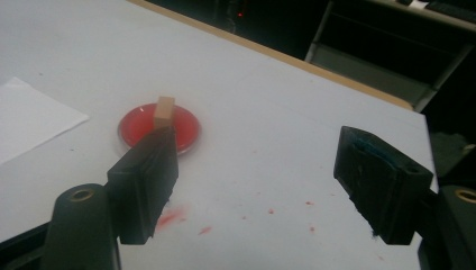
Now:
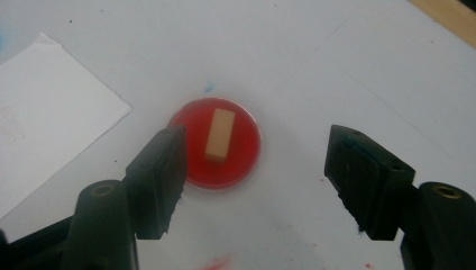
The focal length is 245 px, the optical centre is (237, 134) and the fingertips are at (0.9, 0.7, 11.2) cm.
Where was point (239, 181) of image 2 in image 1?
[186, 149]
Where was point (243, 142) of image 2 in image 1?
[184, 121]
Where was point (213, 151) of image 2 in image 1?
[158, 115]
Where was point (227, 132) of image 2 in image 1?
[169, 107]
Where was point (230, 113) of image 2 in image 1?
[171, 95]
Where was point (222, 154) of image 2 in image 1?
[166, 117]
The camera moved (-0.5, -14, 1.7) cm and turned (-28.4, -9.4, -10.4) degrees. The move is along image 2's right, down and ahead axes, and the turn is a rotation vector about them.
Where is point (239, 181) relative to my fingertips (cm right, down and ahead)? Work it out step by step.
In image 1: (186, 149)
Lens distortion: small
Without the rotation = (186, 149) rotated by (28.4, 9.4, 10.4) degrees = (234, 15)
Parallax in y = 15 − 181 = -166 px
Pixels from centre = 15 − 134 = -119 px
Depth = (focal length × move down − pixels from centre × move ahead) / parallax = (245 × (-14) − (-119) × 1.7) / (-166) = (-3430 − (-202.3)) / (-166) = -3227.7 / (-166) = 19.4 cm
Right of the camera = (x − centre x) × depth / focal length = (239 − 237) × 19.4 / 245 = 0.2 cm
Down from the camera = (y − centre y) × depth / focal length = (181 − 134) × 19.4 / 245 = 3.7 cm
From the fingertips = (right, down, depth) − fingertips = (0.2, 3.7, 19.4) − (0.9, 0.7, 11.2) = (-0.7, 3.0, 8.2) cm
Between the fingers? no
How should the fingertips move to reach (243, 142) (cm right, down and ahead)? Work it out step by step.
In image 1: (184, 121)
Lens distortion: small
Without the rotation = (184, 121) rotated by (28.4, 9.4, 10.4) degrees = (236, -21)
Parallax in y = -21 − 142 = -163 px
Pixels from centre = -21 − 134 = -155 px
Depth = (focal length × move down − pixels from centre × move ahead) / parallax = (245 × (-14) − (-155) × 1.7) / (-163) = (-3430 − (-263.5)) / (-163) = -3166.5 / (-163) = 19.4 cm
Right of the camera = (x − centre x) × depth / focal length = (243 − 237) × 19.4 / 245 = 0.5 cm
Down from the camera = (y − centre y) × depth / focal length = (142 − 134) × 19.4 / 245 = 0.6 cm
From the fingertips = (right, down, depth) − fingertips = (0.5, 0.6, 19.4) − (0.9, 0.7, 11.2) = (-0.4, -0.1, 8.2) cm
Between the fingers? no
